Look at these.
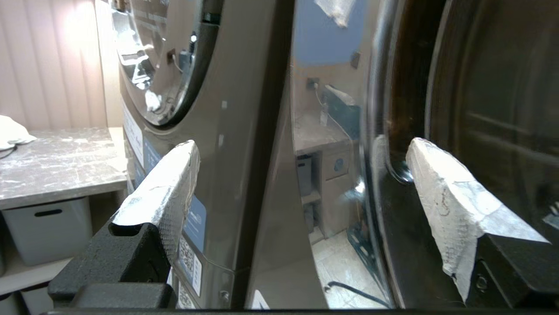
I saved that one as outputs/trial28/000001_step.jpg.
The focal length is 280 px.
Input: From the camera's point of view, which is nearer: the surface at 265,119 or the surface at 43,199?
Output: the surface at 265,119
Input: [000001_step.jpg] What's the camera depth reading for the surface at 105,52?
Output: about 126.8 cm
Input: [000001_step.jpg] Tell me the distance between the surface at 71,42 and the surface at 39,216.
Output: about 71.6 cm
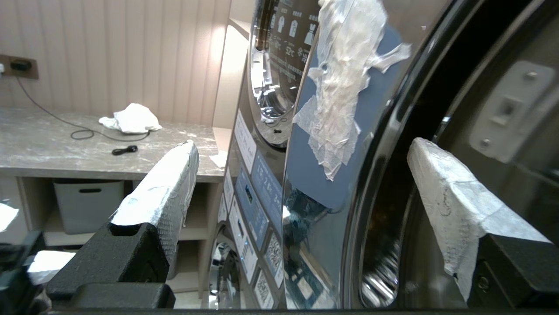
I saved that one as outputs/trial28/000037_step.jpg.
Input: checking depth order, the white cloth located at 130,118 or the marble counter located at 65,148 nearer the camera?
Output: the marble counter
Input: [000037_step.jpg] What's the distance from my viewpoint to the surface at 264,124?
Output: about 68.7 cm
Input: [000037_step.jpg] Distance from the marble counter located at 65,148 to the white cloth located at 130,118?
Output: about 32.5 cm
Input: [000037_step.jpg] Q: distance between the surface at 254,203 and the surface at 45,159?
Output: about 89.1 cm
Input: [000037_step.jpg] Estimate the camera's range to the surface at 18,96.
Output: about 131.7 cm
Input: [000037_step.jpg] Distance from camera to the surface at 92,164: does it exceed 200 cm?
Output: no
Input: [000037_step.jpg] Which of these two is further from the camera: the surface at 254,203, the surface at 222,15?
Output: the surface at 222,15
